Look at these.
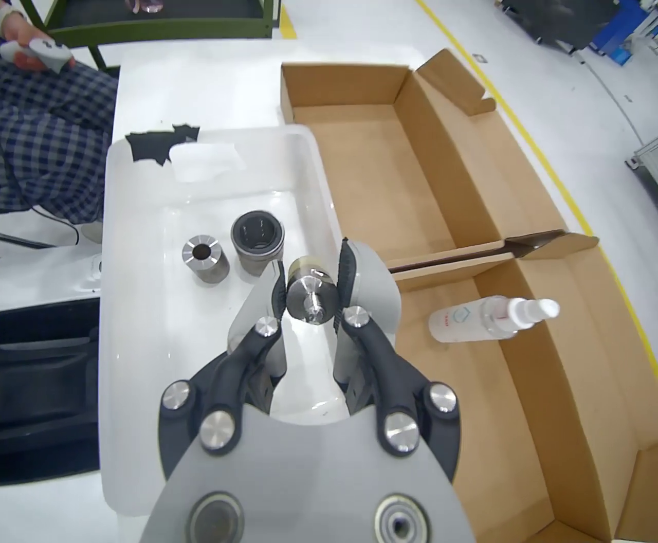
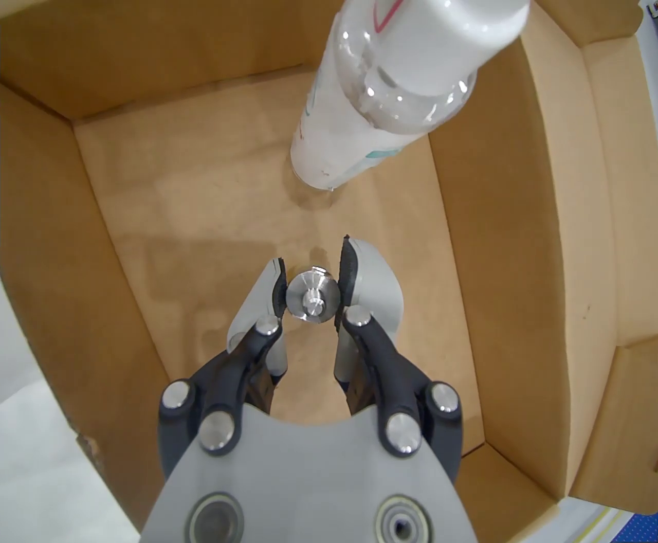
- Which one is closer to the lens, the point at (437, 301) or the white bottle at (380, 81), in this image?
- The white bottle at (380, 81).
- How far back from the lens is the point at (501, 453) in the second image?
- Roughly 7 in.
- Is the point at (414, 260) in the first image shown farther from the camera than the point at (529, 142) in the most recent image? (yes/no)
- Yes.
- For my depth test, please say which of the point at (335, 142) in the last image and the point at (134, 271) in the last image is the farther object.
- The point at (134, 271) in the last image.
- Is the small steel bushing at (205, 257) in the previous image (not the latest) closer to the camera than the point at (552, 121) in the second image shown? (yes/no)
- No.
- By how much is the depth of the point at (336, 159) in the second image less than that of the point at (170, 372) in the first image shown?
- 6 in.
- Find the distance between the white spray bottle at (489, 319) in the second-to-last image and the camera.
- Roughly 8 in.
